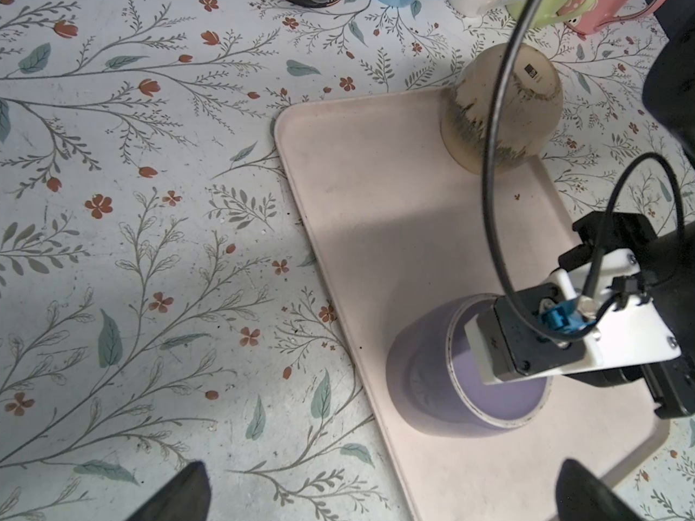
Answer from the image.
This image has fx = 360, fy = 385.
Point (422, 518) has a depth from the camera of 24.6 cm.
Between point (379, 173) and point (240, 328), the more distant from the lens is point (379, 173).
The depth at point (419, 462) is 25.8 cm.
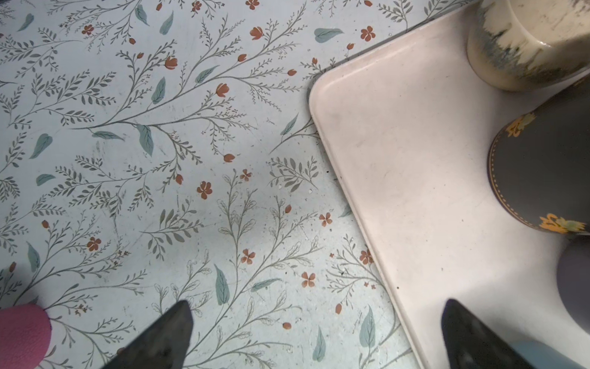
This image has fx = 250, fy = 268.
Point (443, 236) has a depth from the camera of 22.3 cm.
Between point (32, 86) and point (75, 358), the more distant from the lens is point (32, 86).
The depth at point (169, 235) is 27.4 cm.
